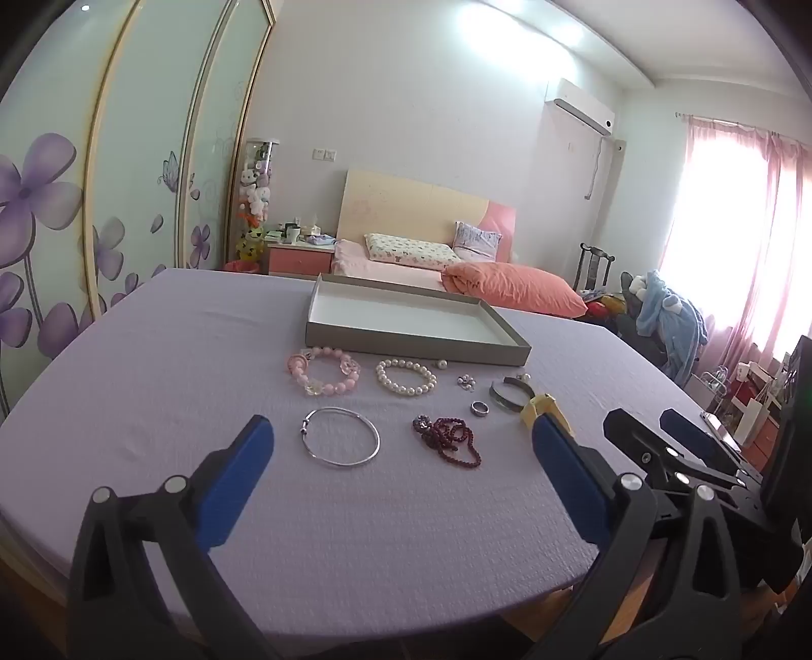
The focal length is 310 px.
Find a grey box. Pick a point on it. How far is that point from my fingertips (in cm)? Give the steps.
Where the fingertips would meet: pixel (404, 412), depth ≈ 13.1 cm
Grey box: pixel (399, 344), depth ≈ 40.0 cm
Ahead = object depth - fingertip depth = 40.0 - 13.1 = 26.9 cm
Right of the fingertips ≈ -0.7 cm
Down from the fingertips ≈ -1.7 cm
Straight-line distance = sqrt(ahead^2 + right^2 + down^2) = sqrt(26.9^2 + (-0.7)^2 + (-1.7)^2) = 27.0 cm
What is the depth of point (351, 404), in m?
0.306
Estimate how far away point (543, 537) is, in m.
0.195
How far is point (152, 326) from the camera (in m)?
0.328
